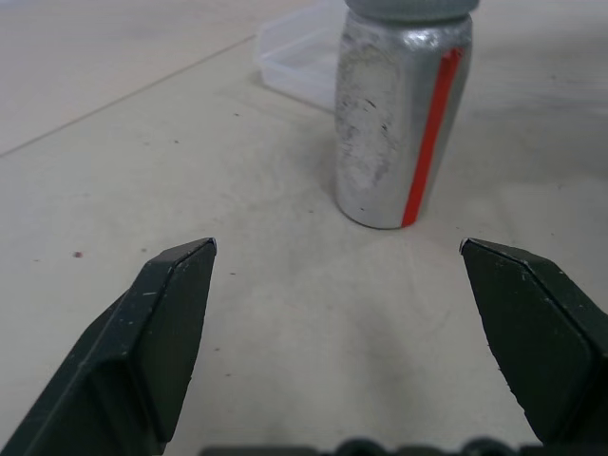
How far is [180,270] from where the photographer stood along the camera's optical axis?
7.7 cm

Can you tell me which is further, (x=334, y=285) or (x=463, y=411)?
(x=334, y=285)

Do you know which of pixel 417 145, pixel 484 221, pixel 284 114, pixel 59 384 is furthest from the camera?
pixel 284 114

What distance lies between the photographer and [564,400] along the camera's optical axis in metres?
0.064

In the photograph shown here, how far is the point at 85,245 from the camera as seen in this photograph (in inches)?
7.38

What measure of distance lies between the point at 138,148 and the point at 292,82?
122mm

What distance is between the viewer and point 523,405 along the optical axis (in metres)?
0.075

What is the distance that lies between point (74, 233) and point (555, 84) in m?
0.358

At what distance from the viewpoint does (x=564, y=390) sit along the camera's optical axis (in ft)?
0.210

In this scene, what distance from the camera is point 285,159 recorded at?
23.7 centimetres

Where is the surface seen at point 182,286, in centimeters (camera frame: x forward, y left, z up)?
(7.8, 2.5, -1.2)

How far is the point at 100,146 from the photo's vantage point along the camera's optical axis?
0.826ft

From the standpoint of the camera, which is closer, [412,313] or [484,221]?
[412,313]

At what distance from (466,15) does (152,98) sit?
25.0 cm

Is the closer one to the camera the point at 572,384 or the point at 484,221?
the point at 572,384

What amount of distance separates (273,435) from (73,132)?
0.251 meters

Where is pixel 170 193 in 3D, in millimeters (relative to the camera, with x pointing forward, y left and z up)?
(217, 77, 21)

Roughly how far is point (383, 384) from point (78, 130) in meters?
0.264

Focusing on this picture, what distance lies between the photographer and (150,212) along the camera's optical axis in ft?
0.673

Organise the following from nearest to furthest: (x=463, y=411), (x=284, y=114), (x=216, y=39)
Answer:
(x=463, y=411) → (x=284, y=114) → (x=216, y=39)

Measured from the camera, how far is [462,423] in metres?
0.126

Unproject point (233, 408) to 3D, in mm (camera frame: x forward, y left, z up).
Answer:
(133, 25, -64)

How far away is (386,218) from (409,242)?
16 mm
